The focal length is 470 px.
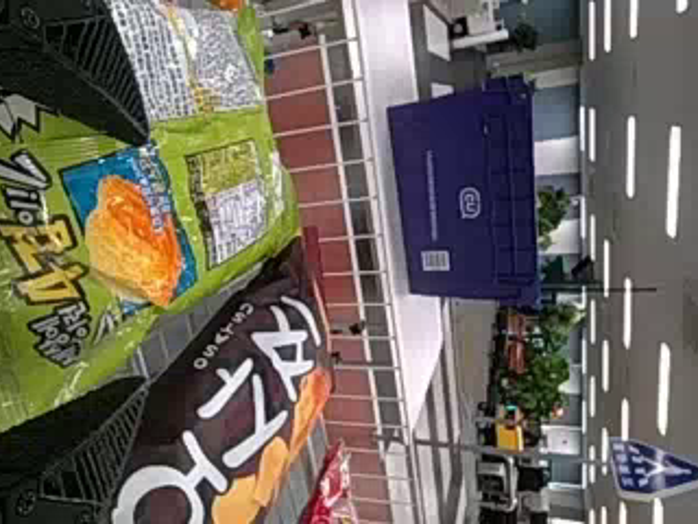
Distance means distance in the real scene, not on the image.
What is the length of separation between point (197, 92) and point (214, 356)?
5.16 inches

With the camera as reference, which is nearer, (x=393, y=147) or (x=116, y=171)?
(x=116, y=171)

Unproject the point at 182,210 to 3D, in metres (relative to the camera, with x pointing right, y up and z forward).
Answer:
(-0.075, 0.023, 0.208)

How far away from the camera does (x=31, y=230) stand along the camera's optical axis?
153 mm

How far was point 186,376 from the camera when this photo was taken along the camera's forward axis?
0.741 feet

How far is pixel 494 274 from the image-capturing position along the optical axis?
116.8 cm

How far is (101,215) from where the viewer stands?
170mm

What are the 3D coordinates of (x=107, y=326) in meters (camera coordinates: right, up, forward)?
(-0.096, -0.026, 0.184)

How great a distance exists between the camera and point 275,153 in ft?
0.954

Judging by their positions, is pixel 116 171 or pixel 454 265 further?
pixel 454 265

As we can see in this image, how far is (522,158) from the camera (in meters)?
1.055

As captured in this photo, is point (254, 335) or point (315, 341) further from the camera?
point (315, 341)

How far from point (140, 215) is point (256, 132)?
0.343 ft

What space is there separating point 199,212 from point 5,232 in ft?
0.273

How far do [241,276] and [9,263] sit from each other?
0.140m

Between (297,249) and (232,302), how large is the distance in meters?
0.057

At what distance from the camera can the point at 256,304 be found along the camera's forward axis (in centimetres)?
27.0

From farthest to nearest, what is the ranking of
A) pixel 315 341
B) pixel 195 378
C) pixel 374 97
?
1. pixel 374 97
2. pixel 315 341
3. pixel 195 378

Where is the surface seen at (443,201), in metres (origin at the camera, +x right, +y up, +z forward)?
(0.230, 0.146, 1.161)

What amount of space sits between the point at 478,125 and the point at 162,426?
101.3cm

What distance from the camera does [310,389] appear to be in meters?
0.286

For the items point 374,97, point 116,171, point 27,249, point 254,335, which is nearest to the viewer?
point 27,249

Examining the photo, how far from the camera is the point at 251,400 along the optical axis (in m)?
0.240
